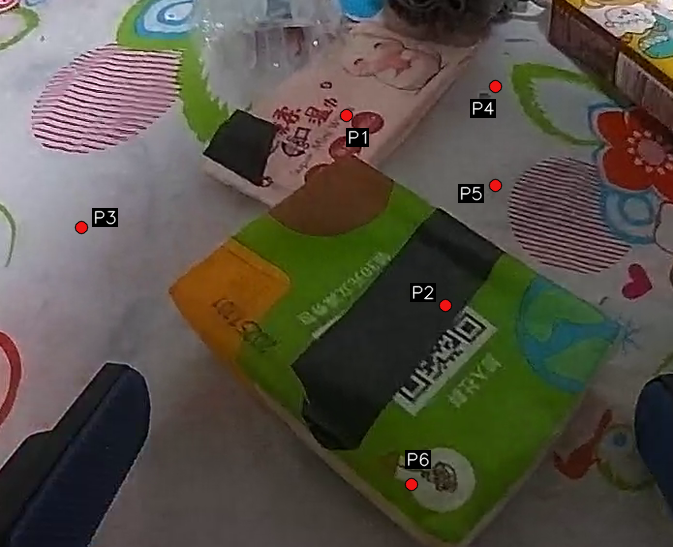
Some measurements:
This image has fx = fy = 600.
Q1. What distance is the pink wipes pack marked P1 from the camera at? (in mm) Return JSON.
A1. {"value_mm": 160}

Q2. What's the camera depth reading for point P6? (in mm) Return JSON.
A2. {"value_mm": 90}

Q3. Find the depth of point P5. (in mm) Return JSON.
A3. {"value_mm": 155}

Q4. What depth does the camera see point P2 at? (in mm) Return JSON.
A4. {"value_mm": 109}

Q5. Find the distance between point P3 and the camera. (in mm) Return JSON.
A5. {"value_mm": 157}

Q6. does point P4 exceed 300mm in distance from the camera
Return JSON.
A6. {"value": false}

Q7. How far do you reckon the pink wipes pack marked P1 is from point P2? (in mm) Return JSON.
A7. {"value_mm": 73}

